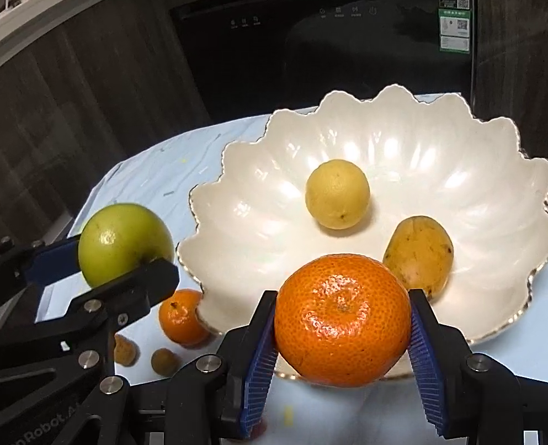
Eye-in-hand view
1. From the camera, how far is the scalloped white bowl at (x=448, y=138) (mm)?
278 mm
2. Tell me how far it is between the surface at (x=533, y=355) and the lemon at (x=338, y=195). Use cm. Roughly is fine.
19 cm
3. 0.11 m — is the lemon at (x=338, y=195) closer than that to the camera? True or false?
False
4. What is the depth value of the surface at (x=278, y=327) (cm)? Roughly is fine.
10 cm
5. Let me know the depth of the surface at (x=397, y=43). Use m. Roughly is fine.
0.42 m
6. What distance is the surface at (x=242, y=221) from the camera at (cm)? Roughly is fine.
30 cm
